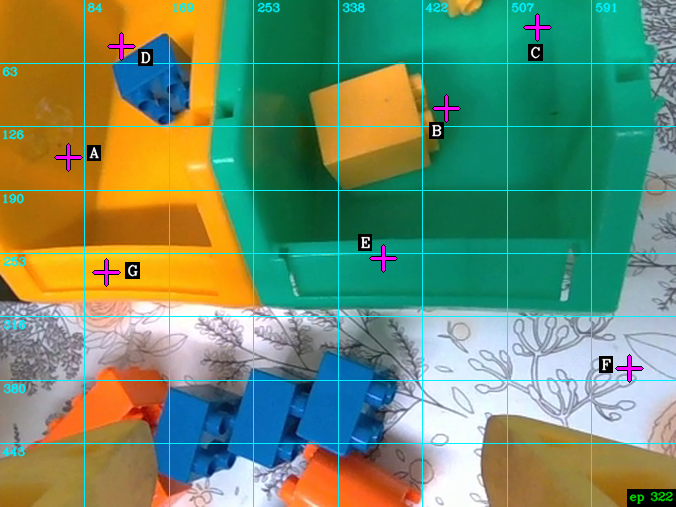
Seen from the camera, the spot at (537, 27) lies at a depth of 22 cm.
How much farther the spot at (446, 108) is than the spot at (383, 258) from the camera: 5 cm.
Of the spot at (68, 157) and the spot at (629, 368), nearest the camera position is the spot at (629, 368).
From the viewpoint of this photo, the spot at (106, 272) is 21 cm away.
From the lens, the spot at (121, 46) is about 28 cm away.
